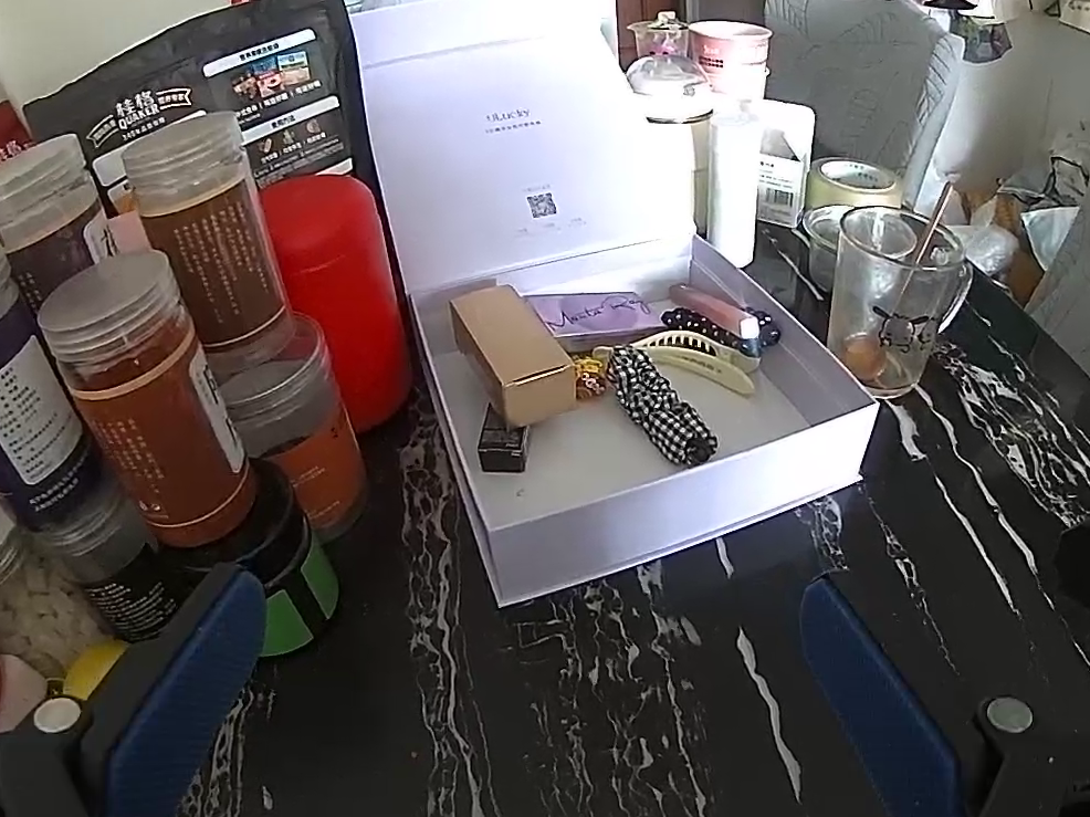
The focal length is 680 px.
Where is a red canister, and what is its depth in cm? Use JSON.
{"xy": [323, 219], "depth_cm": 36.5}
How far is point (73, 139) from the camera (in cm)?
23.4
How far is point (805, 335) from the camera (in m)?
0.393
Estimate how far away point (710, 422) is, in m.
0.415
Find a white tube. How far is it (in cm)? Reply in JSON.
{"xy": [735, 139], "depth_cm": 50.0}
